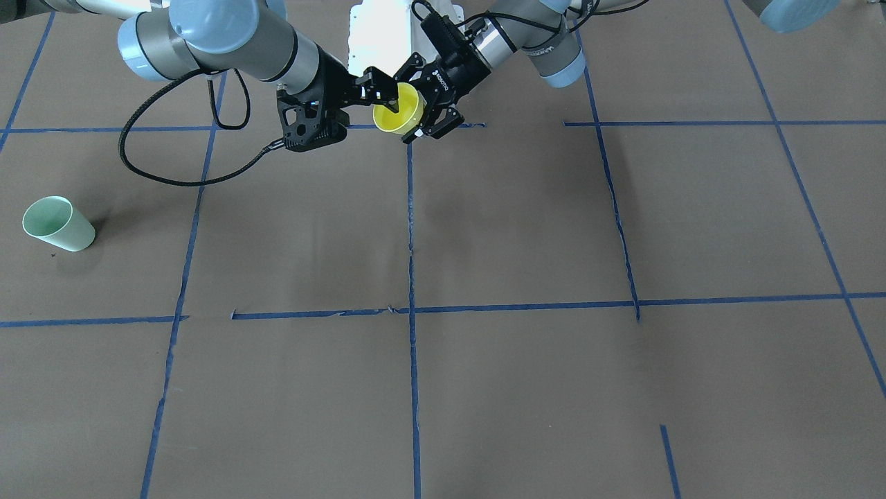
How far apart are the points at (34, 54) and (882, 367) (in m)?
1.762
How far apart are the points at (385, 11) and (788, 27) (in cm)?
69.3
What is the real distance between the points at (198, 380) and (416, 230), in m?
0.444
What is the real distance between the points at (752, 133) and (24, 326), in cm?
143.0
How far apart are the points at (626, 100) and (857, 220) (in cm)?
51.5
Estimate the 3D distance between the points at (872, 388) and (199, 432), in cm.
111.1
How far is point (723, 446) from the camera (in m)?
0.763
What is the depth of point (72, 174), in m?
0.917
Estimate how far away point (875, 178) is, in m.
1.007
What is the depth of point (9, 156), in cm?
92.4
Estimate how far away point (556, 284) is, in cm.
86.9
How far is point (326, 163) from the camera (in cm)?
95.5
